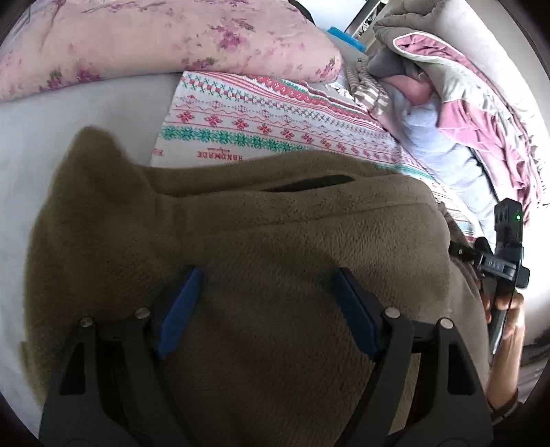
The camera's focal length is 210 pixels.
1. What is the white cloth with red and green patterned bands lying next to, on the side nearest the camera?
It is lying next to a brown fabric item.
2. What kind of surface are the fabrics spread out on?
They are spread out on a pale, whitish surface.
3. Distance of the brown fleece garment near (257, 247) from the lens in inches?
4.8 inches
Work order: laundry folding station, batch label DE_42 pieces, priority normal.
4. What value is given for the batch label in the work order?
DE_42 pieces
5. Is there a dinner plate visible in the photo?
No, there isn't.
